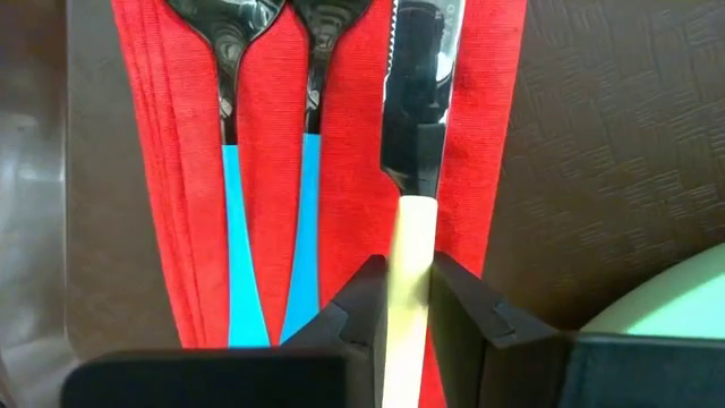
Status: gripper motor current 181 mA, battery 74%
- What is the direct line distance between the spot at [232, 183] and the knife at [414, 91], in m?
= 0.067
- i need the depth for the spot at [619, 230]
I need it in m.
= 0.120
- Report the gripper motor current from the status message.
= 181 mA
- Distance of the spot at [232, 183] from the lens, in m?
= 0.124
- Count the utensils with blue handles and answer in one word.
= Two
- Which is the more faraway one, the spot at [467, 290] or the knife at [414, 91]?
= knife at [414, 91]
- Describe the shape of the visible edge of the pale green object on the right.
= Smoothly curved
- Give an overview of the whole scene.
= A folded red napkin lies on a brown textured surface with two blue-handled utensils and a pale-yellow-handled knife on it. Dark gripper fingers are positioned around the knife's handle. Part of a pale green, rounded object shows at the right edge.
